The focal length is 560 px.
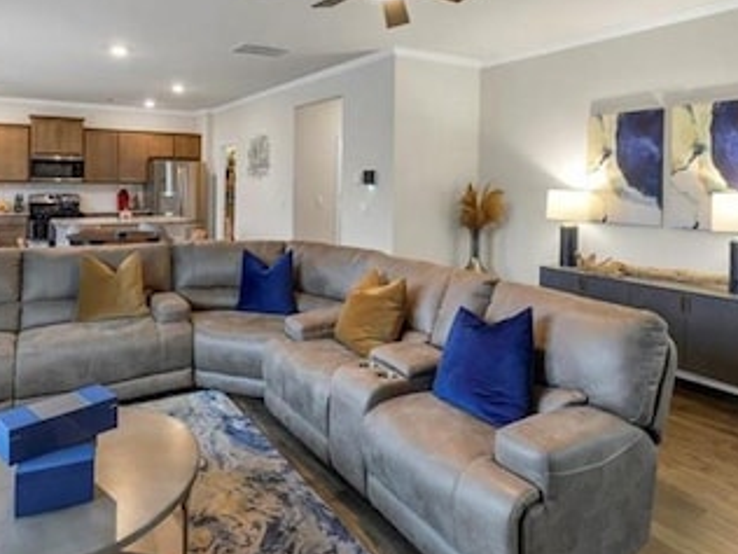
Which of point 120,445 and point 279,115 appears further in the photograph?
point 279,115

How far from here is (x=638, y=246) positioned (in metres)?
4.61

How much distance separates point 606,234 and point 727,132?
122 cm

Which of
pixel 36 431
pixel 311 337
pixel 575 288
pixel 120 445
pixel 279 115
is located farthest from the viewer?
pixel 279 115

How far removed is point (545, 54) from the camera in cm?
503

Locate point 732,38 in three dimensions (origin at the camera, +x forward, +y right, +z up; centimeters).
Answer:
(382, 252, 169)

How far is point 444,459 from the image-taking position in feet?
6.86

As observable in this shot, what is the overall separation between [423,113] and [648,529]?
4069 mm

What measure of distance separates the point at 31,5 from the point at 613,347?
4381 mm

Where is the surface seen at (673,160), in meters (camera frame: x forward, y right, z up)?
(4.21, 2.27, 0.91)

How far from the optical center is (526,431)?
6.52 ft

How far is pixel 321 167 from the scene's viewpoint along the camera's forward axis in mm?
6714

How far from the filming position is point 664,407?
224 cm

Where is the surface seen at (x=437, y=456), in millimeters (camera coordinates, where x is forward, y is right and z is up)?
(2110, 236, -616)

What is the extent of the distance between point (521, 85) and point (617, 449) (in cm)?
409

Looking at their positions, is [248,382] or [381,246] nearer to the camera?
[248,382]

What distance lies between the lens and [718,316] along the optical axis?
379 centimetres

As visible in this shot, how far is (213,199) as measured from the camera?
9383 mm

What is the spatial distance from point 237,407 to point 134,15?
3.02m

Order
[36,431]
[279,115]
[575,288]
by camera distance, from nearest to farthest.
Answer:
[36,431] < [575,288] < [279,115]

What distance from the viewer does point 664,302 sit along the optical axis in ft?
13.3

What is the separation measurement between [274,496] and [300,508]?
0.49ft

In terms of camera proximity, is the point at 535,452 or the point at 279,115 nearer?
the point at 535,452
